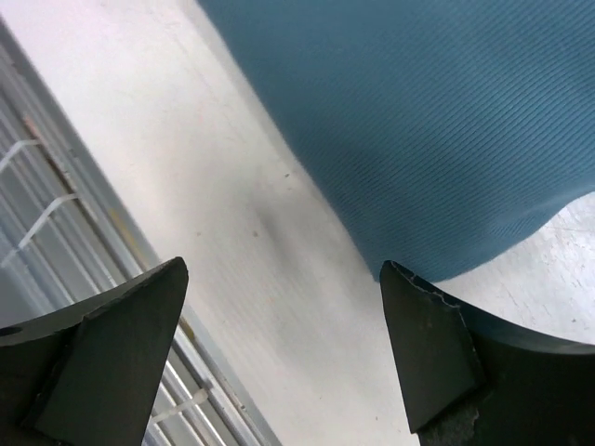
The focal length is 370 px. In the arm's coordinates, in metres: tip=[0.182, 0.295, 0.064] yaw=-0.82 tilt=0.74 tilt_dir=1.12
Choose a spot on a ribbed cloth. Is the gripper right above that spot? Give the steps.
Ribbed cloth: at (439, 116)
Spot straight below the gripper: (315, 241)
Error right in the image ~ 0.056 m
Error up in the image ~ 0.061 m
Image right, in the arm's axes = (cos(yaw), sin(yaw)) = (cos(-0.82), sin(-0.82)) = (0.682, -0.731)
Image up, in the arm's axes = (-sin(yaw), cos(yaw)) = (0.731, 0.682)
Move = error right * image right + error up * image up = 0.056 * (0.682, -0.731) + 0.061 * (0.731, 0.682) = (0.083, 0.001) m
Goal = tip + move = (0.182, 0.295) + (0.083, 0.001) = (0.265, 0.296) m
Distance to move = sqrt(0.083**2 + 0.001**2) = 0.083 m
Lined up (within 0.02 m)? 0.083 >= 0.02, so no
